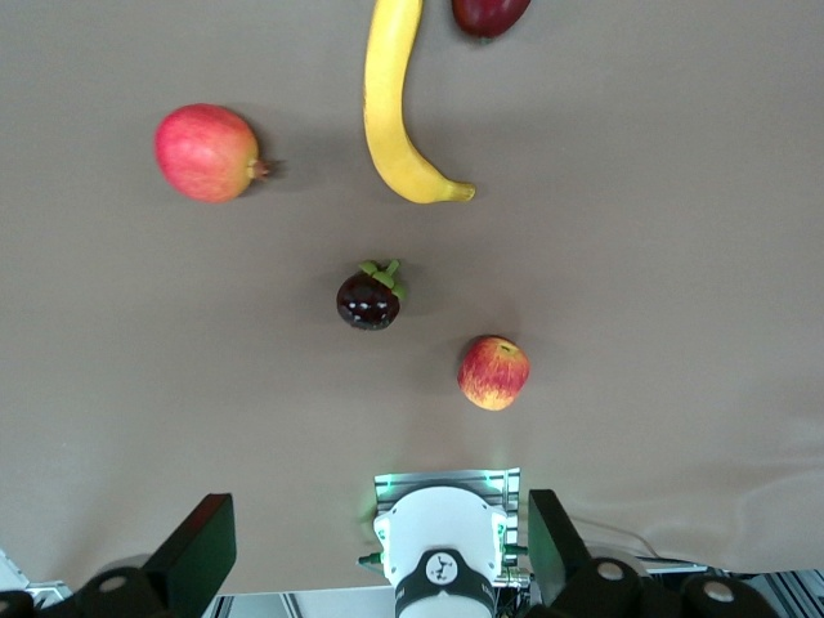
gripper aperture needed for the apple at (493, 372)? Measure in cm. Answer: roughly 6.4 cm
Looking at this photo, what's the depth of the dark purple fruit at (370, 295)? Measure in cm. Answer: About 46.7 cm from the camera.
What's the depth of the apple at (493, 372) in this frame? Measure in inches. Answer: The depth is 19.8 in.
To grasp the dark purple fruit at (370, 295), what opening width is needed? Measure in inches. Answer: roughly 2.5 in
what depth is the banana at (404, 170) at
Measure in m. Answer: 0.420 m, roughly.
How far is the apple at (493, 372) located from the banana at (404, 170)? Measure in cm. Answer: I'd say 21.7 cm.
